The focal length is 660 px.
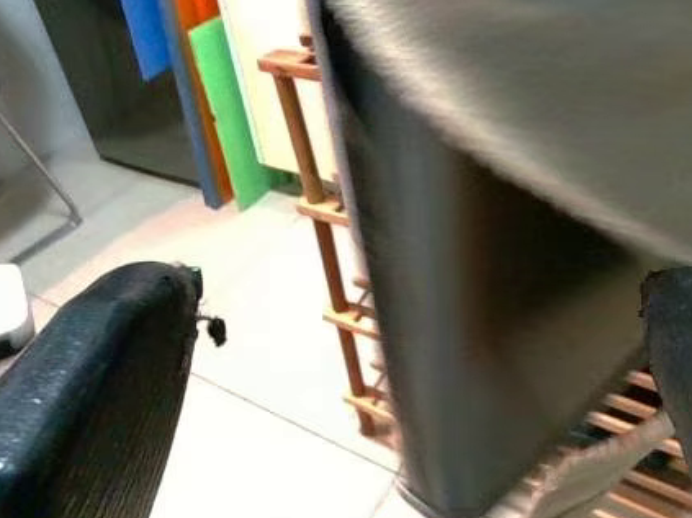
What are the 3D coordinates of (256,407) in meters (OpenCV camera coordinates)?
(-0.140, 0.232, 1.051)

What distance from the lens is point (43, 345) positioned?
72 mm

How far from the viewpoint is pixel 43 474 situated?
0.196 ft

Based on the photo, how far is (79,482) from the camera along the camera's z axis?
0.06m

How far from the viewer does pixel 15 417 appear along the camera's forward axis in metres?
0.06

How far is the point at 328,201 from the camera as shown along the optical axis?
76.5 centimetres

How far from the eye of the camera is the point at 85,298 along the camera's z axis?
8.1 centimetres

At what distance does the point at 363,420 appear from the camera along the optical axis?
984 millimetres

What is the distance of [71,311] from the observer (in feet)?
0.26

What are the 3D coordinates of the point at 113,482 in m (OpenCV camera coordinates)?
(-0.024, 0.023, 0.071)

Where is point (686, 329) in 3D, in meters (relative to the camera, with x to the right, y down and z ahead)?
(0.044, 0.009, 0.085)

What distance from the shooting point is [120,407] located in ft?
0.24
